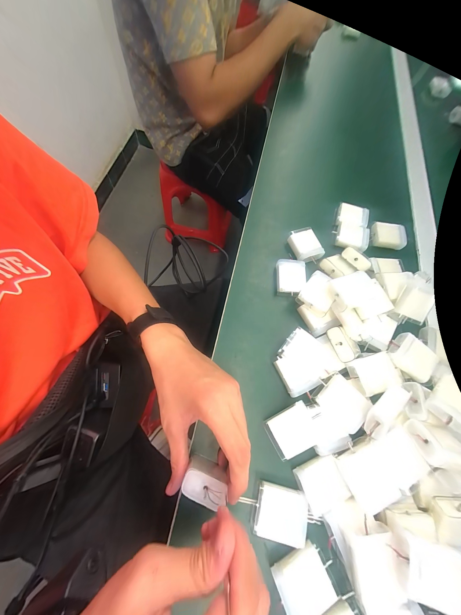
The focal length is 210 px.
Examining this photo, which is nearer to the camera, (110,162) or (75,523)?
(75,523)

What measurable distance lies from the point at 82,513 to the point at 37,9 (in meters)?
1.392

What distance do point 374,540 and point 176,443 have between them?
0.198 m

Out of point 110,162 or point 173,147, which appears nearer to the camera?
point 173,147

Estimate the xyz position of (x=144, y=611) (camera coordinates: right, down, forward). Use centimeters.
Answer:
(-4.8, 16.9, 11.5)

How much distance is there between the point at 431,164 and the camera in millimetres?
913

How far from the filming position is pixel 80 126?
3.581 ft

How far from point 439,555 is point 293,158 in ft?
1.835

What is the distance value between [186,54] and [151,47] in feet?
0.598

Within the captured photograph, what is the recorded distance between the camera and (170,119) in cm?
65.7

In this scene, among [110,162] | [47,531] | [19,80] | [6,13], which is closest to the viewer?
[47,531]

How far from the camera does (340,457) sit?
0.222m

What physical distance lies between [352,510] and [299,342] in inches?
6.88

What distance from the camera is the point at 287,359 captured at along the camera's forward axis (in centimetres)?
25.4

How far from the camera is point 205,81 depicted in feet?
1.491

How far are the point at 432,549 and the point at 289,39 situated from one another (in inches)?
31.81

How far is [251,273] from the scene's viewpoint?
316 millimetres

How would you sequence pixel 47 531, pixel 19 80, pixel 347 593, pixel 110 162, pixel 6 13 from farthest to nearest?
pixel 110 162, pixel 19 80, pixel 6 13, pixel 47 531, pixel 347 593

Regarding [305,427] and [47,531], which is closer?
[305,427]

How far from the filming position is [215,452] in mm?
232

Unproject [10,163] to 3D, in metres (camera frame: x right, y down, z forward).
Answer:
(-0.215, -0.140, 0.202)

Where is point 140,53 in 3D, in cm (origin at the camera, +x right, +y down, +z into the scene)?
(-24.0, -67.4, 55.1)

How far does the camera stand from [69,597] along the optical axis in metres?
0.159
